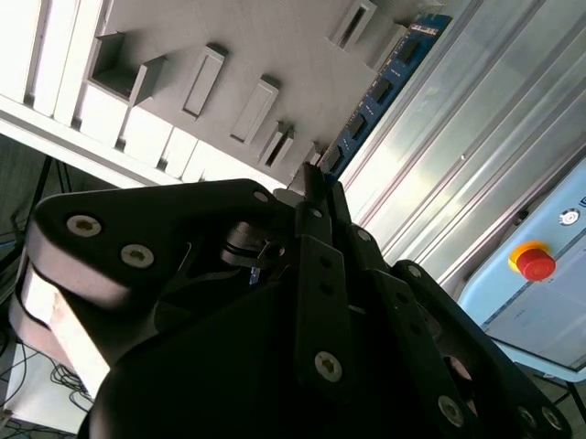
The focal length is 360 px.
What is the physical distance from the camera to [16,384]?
1.646m

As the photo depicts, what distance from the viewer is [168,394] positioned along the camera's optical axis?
0.055 m

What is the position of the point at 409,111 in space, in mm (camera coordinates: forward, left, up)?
(306, -99, 89)

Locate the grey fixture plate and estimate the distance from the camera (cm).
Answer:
(276, 37), 27.1 cm

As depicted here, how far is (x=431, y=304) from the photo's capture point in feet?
0.365

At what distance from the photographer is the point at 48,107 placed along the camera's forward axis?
30.7 centimetres

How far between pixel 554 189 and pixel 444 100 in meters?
0.127

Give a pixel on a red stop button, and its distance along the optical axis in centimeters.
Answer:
(536, 262), 31.9 centimeters

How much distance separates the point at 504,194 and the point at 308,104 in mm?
209

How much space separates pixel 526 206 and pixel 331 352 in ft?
1.182

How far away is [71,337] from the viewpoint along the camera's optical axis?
7.0 centimetres

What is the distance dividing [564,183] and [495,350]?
0.282 meters

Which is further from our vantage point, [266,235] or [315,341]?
[266,235]

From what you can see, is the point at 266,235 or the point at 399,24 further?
the point at 399,24

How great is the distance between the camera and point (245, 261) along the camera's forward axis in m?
0.114

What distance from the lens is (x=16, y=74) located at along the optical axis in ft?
0.959

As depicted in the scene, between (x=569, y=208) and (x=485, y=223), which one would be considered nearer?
(x=569, y=208)

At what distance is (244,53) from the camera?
277mm

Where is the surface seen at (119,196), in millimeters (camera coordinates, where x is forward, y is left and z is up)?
(85, 41, 5)
